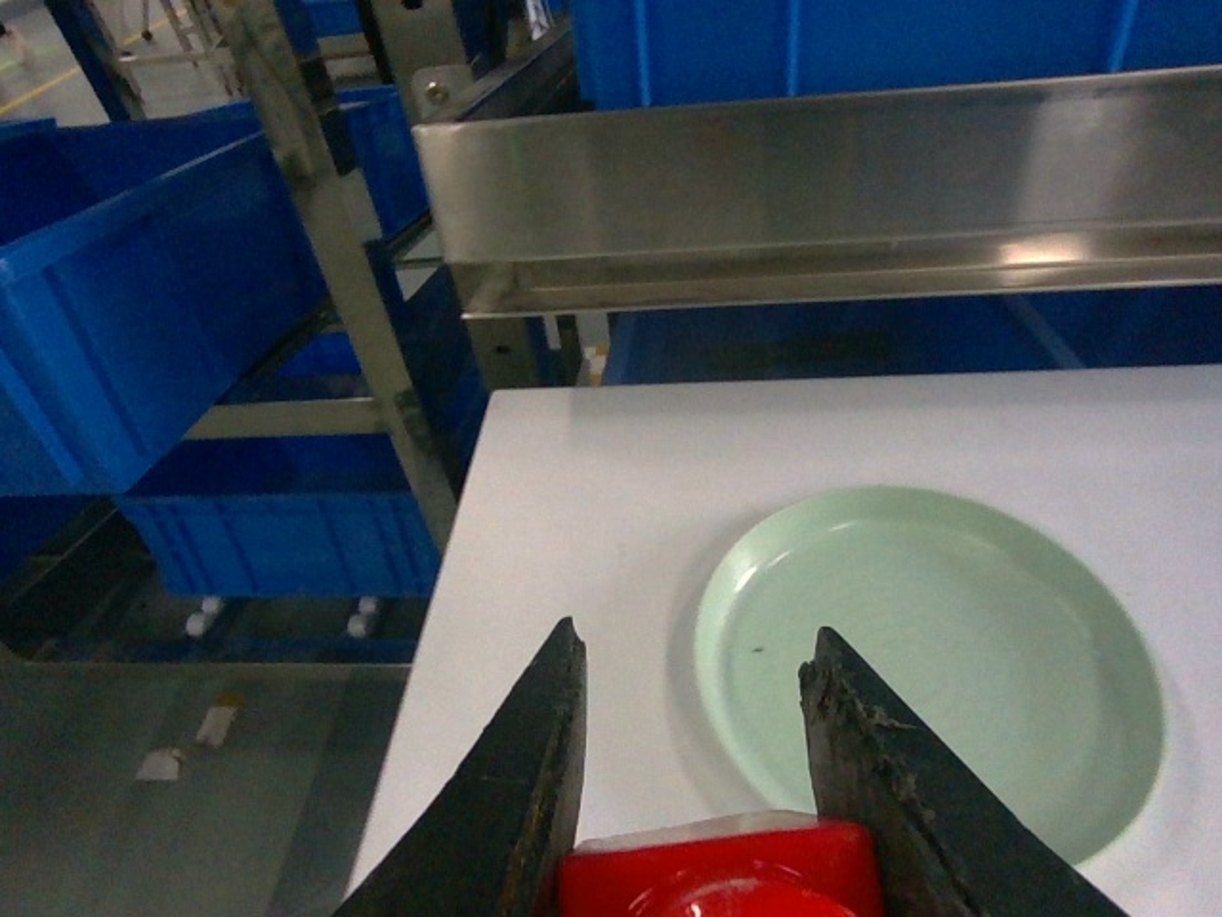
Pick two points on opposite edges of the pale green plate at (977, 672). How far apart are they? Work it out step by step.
Actual size ≈ 18.8 cm
Endpoints: (697, 615), (1161, 710)
Apparent size = sqrt((1161 - 697)^2 + (710 - 615)^2) = 474 px
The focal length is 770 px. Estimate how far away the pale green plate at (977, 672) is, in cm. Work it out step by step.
Depth = focal length * actual size / apparent size = 770 * 18.8 / 474 = 30.5 cm
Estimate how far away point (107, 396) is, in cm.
52.8
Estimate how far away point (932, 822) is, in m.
0.07
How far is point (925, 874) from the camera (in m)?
0.07
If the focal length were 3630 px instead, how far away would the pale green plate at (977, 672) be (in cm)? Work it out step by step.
Depth = focal length * actual size / apparent size = 3630 * 18.8 / 474 = 144.0 cm
